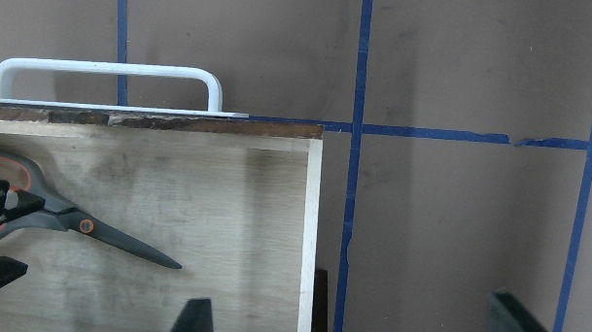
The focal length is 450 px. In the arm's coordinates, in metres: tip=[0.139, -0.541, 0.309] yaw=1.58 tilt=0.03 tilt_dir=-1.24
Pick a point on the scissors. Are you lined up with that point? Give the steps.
Scissors: at (33, 205)
Where the gripper would land: (335, 164)
Offset right in the image ~ -0.217 m
Offset up in the image ~ -0.001 m
Image right, in the arm's axes = (cos(yaw), sin(yaw)) = (cos(1.58), sin(1.58)) = (-0.009, 1.000)
Image up, in the arm's axes = (-sin(yaw), cos(yaw)) = (-1.000, -0.009)
Move = offset right * image right + offset up * image up = -0.217 * (-0.009, 1.000) + (-0.001) * (-1.000, -0.009) = (0.003, -0.217) m
Goal = tip + move = (0.139, -0.541) + (0.003, -0.217) = (0.142, -0.758) m
Length of the move = sqrt(0.003**2 + (-0.217)**2) = 0.217 m
Lined up (within 0.02 m)? 0.217 >= 0.02, so no
